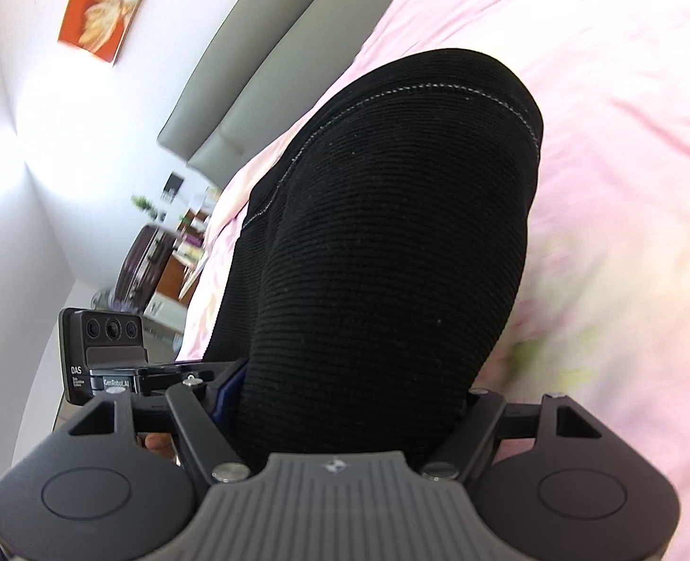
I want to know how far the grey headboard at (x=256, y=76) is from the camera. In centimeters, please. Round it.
about 116 cm
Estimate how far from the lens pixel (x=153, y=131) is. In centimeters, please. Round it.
about 162 cm
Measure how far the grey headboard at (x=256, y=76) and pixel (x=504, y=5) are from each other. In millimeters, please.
about 1014 mm
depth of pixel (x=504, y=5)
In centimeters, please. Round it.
about 41 cm
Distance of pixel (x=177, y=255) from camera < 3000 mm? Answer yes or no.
yes
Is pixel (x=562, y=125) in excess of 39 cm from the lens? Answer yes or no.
no
